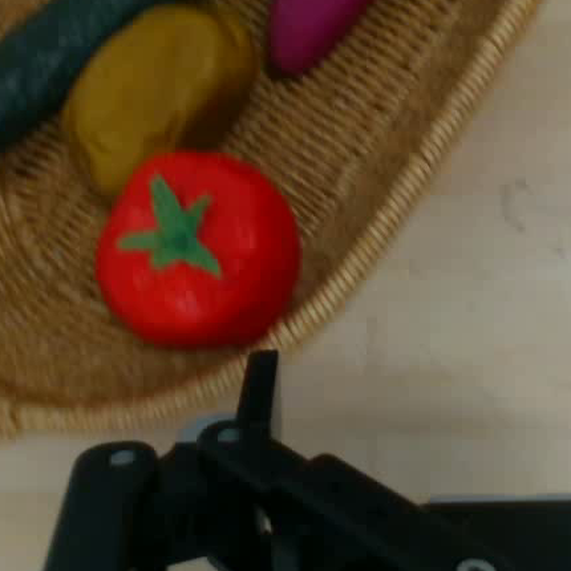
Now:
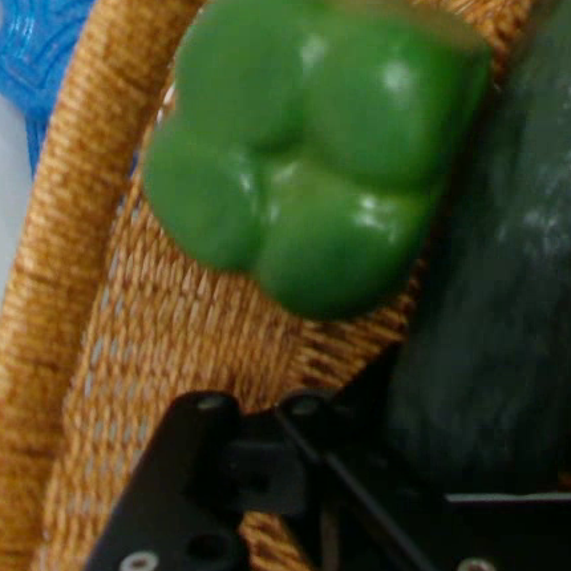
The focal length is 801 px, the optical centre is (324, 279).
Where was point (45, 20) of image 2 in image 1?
out of view
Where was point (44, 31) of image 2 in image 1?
out of view
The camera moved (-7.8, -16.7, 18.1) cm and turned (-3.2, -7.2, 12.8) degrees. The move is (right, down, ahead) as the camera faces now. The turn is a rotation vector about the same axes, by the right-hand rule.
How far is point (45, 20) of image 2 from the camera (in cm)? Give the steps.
In image 1: out of view, so can't triangulate
Depth ≈ 53.5 cm
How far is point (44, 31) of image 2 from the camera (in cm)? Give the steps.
In image 1: out of view, so can't triangulate
Depth ≈ 53.7 cm
